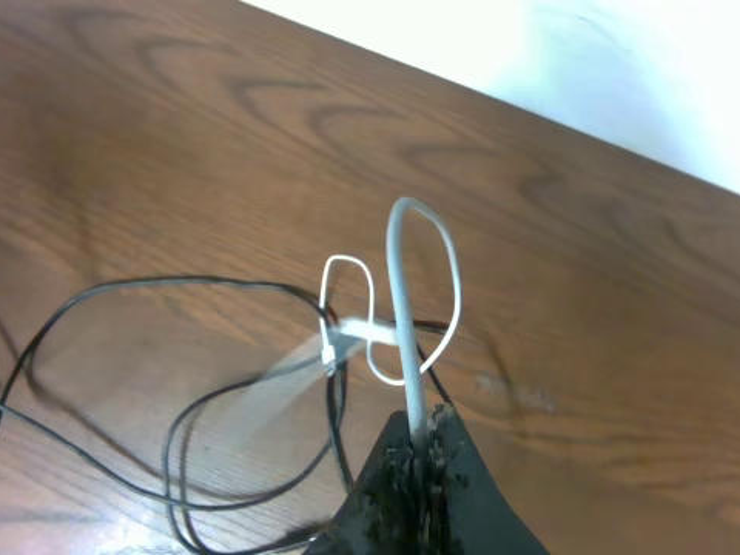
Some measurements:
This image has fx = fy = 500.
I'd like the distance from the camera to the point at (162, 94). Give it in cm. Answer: 54.7
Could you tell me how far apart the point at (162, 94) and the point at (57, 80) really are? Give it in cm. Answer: 10.7
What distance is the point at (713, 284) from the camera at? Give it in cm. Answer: 51.8
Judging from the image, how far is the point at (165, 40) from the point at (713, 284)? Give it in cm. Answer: 65.8
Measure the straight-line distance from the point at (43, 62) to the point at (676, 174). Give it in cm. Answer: 70.4
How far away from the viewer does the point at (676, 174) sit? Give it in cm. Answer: 54.8
